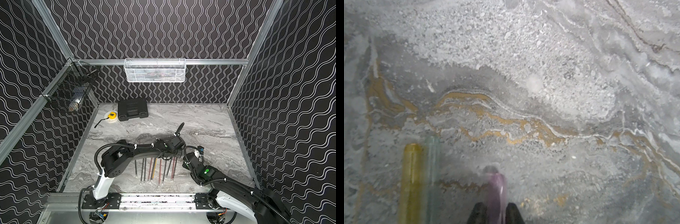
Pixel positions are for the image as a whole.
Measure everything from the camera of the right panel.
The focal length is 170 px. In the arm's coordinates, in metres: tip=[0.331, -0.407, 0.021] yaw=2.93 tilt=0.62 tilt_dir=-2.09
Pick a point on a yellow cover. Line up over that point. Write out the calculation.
Yellow cover: pixel (411, 185)
Spot straight below the gripper: (496, 214)
Gap right in the picture ≈ -0.046 m
Gap up in the picture ≈ 0.017 m
Picture right, in the arm's axes = (cos(yaw), sin(yaw)) = (cos(2.93), sin(2.93)) = (-0.978, 0.210)
Picture up, in the arm's axes = (-sin(yaw), cos(yaw)) = (-0.210, -0.978)
Move = gap right * picture right + gap up * picture up = -0.046 * (-0.978, 0.210) + 0.017 * (-0.210, -0.978) = (0.041, -0.026) m
Goal = tip + move = (0.331, -0.407) + (0.041, -0.026) = (0.372, -0.433) m
Distance to move = sqrt(0.041^2 + (-0.026)^2) = 0.049 m
Lined up already (within 0.02 m)? 0.049 >= 0.02, so no
